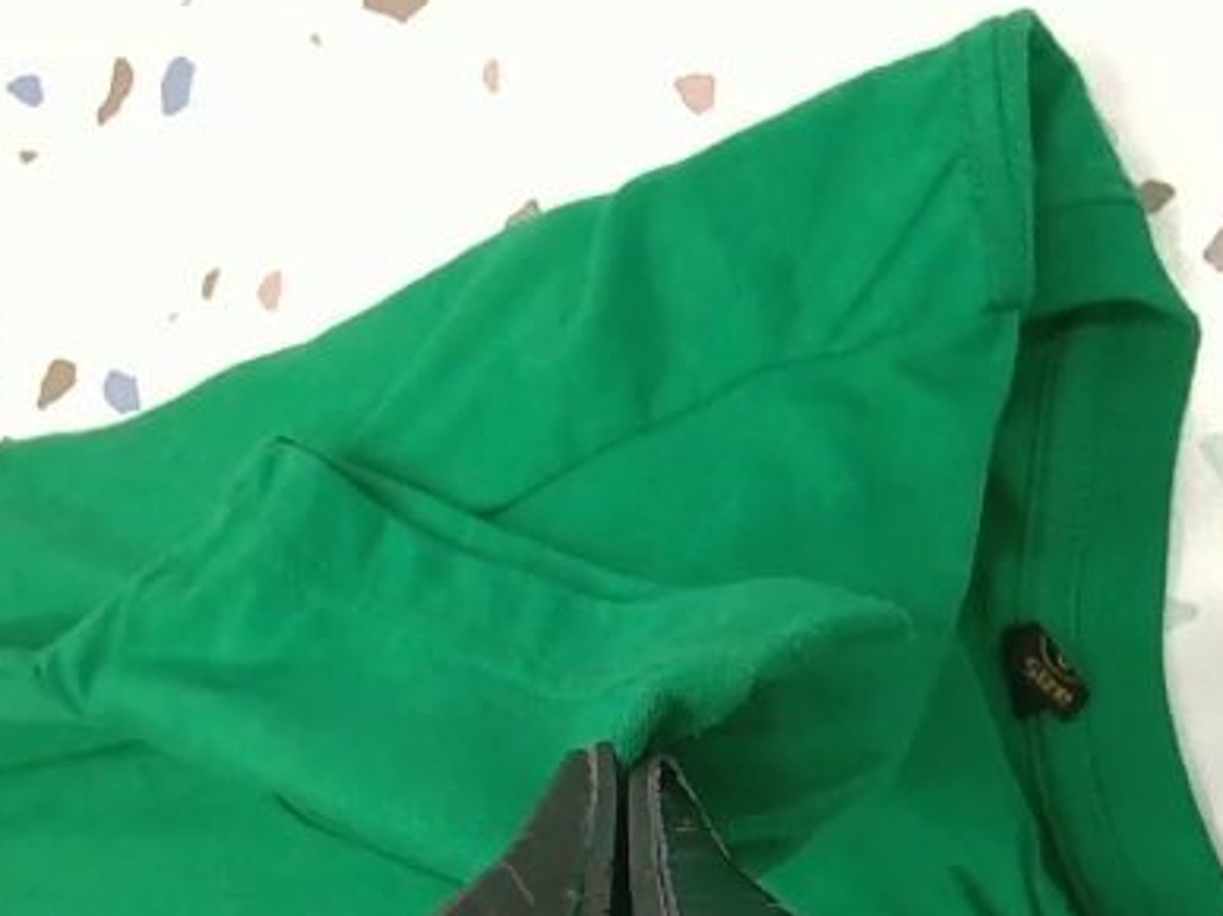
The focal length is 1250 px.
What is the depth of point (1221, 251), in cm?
21.9
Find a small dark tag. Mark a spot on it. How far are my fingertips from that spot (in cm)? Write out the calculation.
Where the fingertips would meet: pixel (623, 782), depth ≈ 14.9 cm
Small dark tag: pixel (1041, 674), depth ≈ 23.3 cm
Forward = object depth - fingertip depth = 23.3 - 14.9 = 8.4 cm
Right of the fingertips ≈ 7.7 cm
Down from the fingertips ≈ -1.0 cm
Distance = sqrt(forward^2 + right^2 + down^2) = sqrt(8.4^2 + 7.7^2 + (-1.0)^2) = 11.4 cm
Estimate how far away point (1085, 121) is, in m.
0.22
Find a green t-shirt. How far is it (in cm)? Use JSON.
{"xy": [712, 469], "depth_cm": 24.5}
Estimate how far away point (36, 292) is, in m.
0.35
